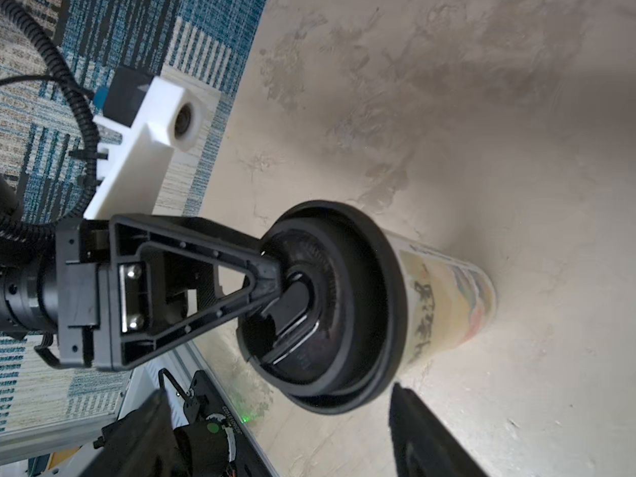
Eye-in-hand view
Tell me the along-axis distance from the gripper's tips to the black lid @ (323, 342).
4.2 cm from the fingertips.

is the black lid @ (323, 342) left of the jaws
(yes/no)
No

